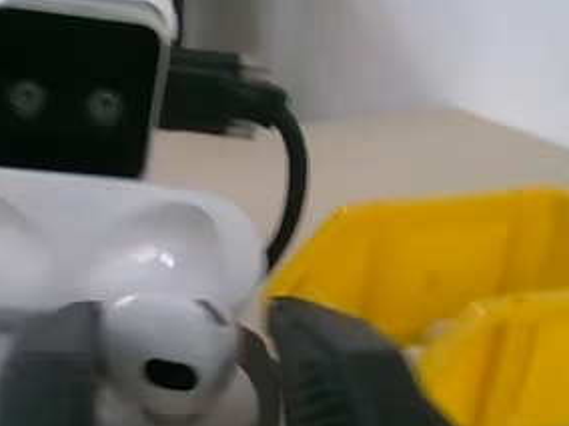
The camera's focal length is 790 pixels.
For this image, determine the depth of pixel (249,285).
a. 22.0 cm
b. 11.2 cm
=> b. 11.2 cm
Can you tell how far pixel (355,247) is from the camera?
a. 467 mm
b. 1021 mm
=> a. 467 mm
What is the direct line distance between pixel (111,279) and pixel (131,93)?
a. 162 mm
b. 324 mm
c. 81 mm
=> c. 81 mm
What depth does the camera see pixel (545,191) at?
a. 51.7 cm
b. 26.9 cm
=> a. 51.7 cm
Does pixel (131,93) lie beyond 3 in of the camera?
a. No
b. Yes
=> b. Yes
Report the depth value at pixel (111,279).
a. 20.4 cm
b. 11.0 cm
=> b. 11.0 cm
